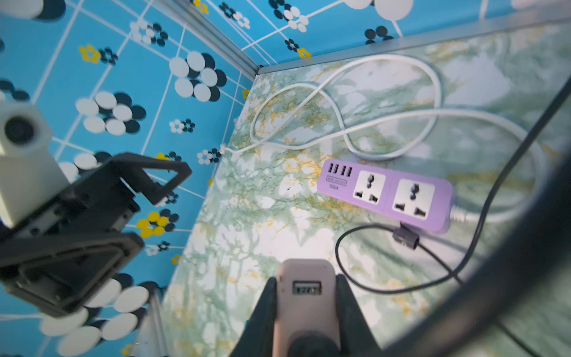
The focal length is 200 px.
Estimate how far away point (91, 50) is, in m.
0.430
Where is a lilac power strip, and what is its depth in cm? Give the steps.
Position in the image: (413, 198)
Endpoints: (318, 179), (450, 208)
Apparent size = sqrt((450 - 318)**2 + (208 - 179)**2) = 135 px
Real size ~ 15.5 cm
Depth = focal length * real size / apparent size = 200 * 15.5 / 135 = 23.0 cm
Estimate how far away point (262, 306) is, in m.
0.075
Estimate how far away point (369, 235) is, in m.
0.256
